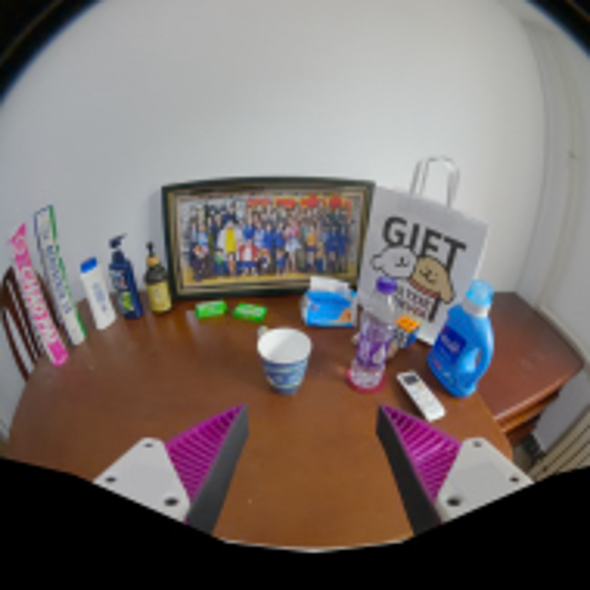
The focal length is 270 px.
Q1. Do you have the purple label in sight?
A1. Yes

Q2. How far away from the viewer does the spot at (85, 308) sit? A rough figure will do. Reply in plain English.
A2. Measured from the camera, the spot at (85, 308) is 71 cm away.

Q3. Along the viewing direction, how far away is the spot at (386, 169)? A rough figure will do. Reply in plain English.
A3. The spot at (386, 169) lies at roughly 75 cm from the camera.

Q4. Give a pixel on a blue detergent bottle, and its distance along the optical axis in centimetres.
A4. (464, 343), 45 cm

Q5. Locate a white remote and estimate the distance from the camera (centimetres).
A5. (420, 395), 47 cm

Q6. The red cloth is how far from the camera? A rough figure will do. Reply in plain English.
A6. I don't see a red cloth.

